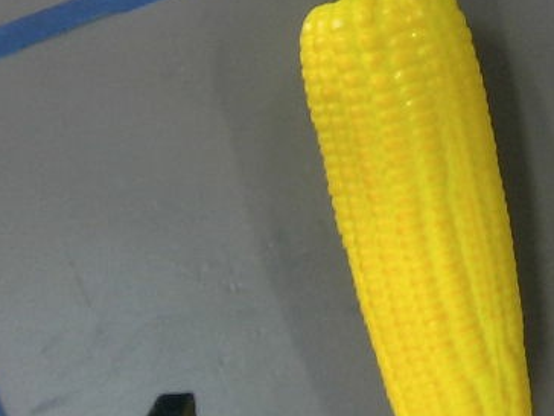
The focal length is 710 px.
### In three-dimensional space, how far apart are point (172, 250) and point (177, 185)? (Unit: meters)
0.022 meters

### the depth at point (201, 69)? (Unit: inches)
9.1 inches

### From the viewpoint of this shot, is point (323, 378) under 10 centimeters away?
no

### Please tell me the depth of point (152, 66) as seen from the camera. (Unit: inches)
9.2 inches

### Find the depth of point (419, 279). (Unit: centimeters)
19.5 centimeters

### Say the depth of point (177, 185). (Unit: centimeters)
23.9 centimeters

